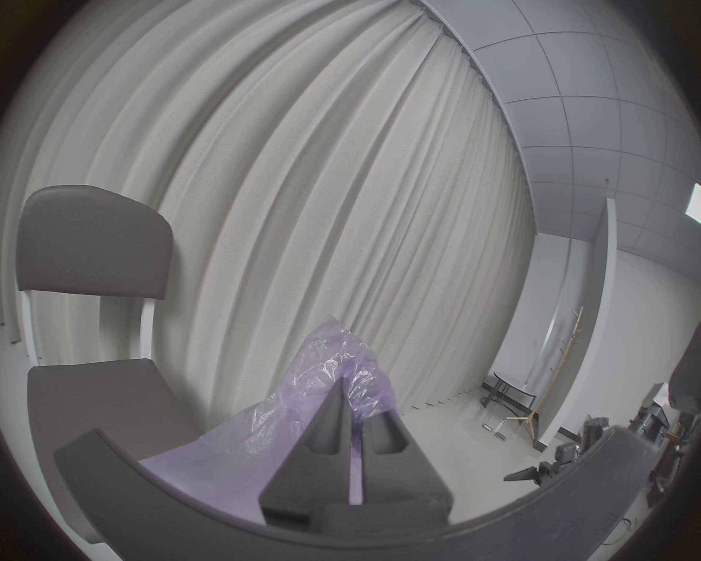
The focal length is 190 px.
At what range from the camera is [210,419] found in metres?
0.531

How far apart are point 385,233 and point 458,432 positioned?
5.693 feet

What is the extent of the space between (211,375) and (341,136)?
0.976 meters

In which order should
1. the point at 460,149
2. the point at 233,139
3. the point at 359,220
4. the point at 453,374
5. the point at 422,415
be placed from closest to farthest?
the point at 233,139 → the point at 359,220 → the point at 460,149 → the point at 422,415 → the point at 453,374

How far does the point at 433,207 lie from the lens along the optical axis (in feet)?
2.893

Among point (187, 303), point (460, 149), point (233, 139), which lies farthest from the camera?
point (460, 149)

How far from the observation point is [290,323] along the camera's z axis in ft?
1.992

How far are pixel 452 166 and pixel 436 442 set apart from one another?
1829 mm

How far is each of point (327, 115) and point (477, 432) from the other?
2.420m

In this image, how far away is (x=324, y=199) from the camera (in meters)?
0.612

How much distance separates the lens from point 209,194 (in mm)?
425

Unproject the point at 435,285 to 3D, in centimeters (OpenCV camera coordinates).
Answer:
(49.1, 2.7, 102.5)

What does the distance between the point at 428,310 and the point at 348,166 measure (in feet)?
2.772

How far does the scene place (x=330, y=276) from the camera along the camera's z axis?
715mm

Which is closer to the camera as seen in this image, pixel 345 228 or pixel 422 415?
pixel 345 228

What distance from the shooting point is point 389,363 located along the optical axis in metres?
1.027

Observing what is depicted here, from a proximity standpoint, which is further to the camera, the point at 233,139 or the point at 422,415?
the point at 422,415

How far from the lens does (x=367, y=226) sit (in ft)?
2.304

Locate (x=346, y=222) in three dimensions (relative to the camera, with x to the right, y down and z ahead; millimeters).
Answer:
(-13, -223, 711)

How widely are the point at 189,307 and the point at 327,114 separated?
0.774 m

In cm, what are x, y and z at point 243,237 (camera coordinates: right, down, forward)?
(-30.6, -12.6, 49.7)

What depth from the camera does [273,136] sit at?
50.3cm

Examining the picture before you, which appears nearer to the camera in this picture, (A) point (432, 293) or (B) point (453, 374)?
(A) point (432, 293)
